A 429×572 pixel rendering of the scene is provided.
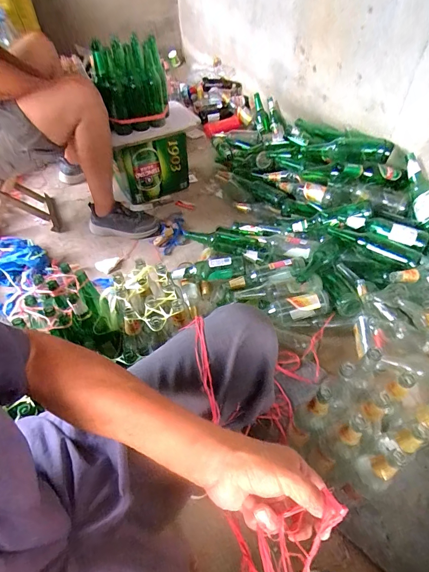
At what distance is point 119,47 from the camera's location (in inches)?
44.64

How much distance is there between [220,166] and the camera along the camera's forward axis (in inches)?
63.34

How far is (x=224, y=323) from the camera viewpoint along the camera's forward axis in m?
0.446

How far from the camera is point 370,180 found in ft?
3.513

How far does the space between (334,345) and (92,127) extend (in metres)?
0.957

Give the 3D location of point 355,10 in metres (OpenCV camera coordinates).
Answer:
(0.451, -0.878, 1.136)

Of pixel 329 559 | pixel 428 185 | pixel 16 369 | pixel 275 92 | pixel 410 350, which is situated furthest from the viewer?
pixel 275 92

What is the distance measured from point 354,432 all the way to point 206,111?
1888mm

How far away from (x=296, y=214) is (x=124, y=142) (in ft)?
2.229

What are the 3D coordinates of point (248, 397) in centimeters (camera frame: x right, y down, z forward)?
(4.7, 15.7, 45.1)

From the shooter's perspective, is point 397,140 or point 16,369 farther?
point 397,140

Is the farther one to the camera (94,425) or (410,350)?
(410,350)

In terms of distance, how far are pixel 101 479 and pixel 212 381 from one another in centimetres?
17.1

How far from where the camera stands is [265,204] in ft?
4.416

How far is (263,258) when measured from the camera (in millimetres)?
1075

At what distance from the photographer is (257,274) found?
39.97 inches

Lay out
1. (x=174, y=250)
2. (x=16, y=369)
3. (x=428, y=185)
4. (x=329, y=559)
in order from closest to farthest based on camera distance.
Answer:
1. (x=16, y=369)
2. (x=329, y=559)
3. (x=428, y=185)
4. (x=174, y=250)

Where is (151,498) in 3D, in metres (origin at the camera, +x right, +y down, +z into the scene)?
(-0.091, 0.304, 0.445)

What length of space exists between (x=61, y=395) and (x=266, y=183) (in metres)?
1.183

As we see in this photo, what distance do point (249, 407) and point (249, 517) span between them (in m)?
0.157

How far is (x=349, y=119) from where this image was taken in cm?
126.1

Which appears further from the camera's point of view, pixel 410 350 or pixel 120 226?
pixel 120 226

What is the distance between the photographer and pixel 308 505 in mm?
288
